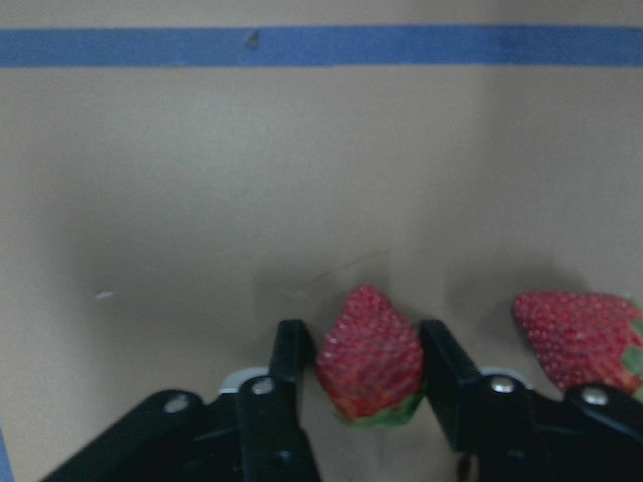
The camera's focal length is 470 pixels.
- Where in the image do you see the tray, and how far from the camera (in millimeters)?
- no tray in view
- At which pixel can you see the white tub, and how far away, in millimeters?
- no white tub in this image
- Point to the pinched strawberry, then give the depth in millimeters.
- (371, 351), 125 millimeters
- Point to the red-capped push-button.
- red-capped push-button not found
